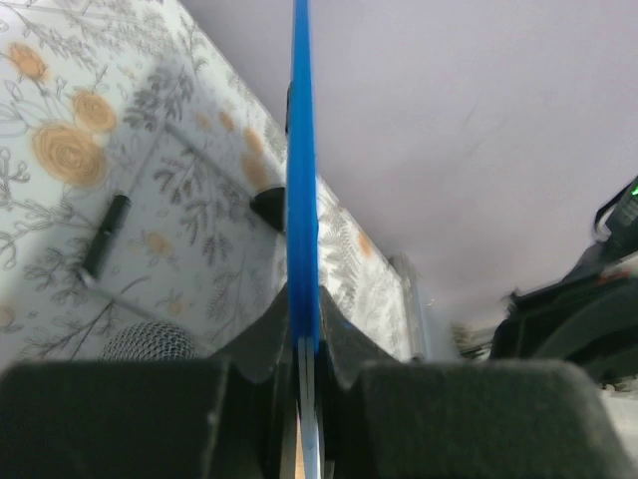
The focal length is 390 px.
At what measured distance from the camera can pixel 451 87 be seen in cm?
46.6

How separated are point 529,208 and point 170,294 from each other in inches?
22.21

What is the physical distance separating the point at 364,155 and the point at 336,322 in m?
0.465

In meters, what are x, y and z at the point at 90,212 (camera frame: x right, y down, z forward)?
(-0.119, -0.017, 0.209)

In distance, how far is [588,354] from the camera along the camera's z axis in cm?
25.6

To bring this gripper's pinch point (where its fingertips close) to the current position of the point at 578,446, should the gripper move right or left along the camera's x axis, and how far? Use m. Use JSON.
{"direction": "right", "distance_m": 0.021}

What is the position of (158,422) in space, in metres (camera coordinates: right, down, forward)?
(-0.012, 0.014, 0.030)

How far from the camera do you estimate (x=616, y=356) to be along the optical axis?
249 millimetres

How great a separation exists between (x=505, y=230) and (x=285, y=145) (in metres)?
0.402

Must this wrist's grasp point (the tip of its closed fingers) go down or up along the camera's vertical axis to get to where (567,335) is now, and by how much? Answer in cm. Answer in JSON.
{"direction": "down", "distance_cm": 4.3}

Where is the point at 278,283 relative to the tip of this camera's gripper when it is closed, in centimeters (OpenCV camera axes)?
(-2.7, 1.7, 19.1)

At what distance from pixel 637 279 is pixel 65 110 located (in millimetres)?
360

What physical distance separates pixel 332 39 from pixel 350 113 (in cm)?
9.2

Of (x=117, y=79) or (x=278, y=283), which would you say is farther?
(x=278, y=283)

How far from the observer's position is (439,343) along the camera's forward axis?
2.310 feet

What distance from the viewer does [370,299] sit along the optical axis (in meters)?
0.509

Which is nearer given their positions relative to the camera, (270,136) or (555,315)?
(555,315)

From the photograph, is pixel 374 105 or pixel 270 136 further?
pixel 374 105

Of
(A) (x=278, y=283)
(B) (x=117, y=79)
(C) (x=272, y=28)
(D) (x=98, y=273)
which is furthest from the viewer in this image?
(C) (x=272, y=28)

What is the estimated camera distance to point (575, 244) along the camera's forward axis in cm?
65.5

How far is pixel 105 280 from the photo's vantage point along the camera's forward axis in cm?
20.2

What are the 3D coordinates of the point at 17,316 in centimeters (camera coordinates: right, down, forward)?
(-12.3, 3.1, 16.2)

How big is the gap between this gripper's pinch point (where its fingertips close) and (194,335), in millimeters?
121

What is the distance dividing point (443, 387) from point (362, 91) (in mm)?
488

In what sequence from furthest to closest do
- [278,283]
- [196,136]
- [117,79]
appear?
[278,283]
[196,136]
[117,79]

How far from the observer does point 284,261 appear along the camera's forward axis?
14.26 inches

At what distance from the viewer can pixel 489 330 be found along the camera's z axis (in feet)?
2.724
